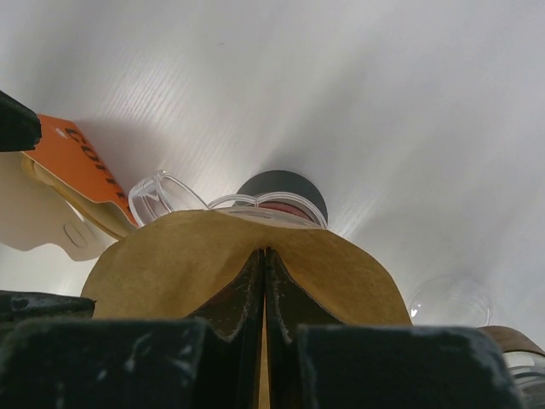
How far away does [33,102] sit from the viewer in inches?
12.19

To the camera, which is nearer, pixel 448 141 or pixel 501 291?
pixel 448 141

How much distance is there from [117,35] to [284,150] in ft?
0.591

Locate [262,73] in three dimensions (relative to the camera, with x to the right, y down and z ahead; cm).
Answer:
(-0.8, -11.7, 29.1)

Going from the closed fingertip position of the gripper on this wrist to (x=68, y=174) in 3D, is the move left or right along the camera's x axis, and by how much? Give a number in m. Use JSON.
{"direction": "left", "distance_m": 0.142}

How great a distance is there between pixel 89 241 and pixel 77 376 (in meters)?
0.327

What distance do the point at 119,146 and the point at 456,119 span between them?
0.305 metres

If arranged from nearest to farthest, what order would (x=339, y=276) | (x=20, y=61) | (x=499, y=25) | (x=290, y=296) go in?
1. (x=290, y=296)
2. (x=339, y=276)
3. (x=499, y=25)
4. (x=20, y=61)

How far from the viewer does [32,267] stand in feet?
1.130

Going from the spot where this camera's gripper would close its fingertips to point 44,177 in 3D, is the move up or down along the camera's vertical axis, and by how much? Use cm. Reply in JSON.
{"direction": "up", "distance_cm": 4.0}

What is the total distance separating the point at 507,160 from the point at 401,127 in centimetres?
9.8

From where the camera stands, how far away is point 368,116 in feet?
0.959

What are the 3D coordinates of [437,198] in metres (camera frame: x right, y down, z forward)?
(0.150, -0.008, 0.303)

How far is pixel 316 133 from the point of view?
0.978 ft

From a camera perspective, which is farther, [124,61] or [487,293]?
[487,293]

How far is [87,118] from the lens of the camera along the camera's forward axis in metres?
0.310

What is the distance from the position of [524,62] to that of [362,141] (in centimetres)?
14.6

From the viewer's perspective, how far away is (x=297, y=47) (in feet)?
0.935

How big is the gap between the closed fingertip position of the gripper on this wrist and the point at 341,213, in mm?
177

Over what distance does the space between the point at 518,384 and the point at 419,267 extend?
13.5cm

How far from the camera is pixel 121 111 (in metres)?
0.306

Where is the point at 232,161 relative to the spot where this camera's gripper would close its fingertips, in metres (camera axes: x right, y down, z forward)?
(-0.033, -0.062, 0.159)

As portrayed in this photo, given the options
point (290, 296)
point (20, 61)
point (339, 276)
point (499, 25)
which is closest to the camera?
point (290, 296)

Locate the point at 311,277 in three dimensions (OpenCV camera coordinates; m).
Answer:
(0.015, 0.027, 0.127)

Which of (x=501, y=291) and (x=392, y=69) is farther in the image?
(x=501, y=291)

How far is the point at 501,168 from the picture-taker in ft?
0.962

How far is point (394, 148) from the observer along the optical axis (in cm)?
29.6
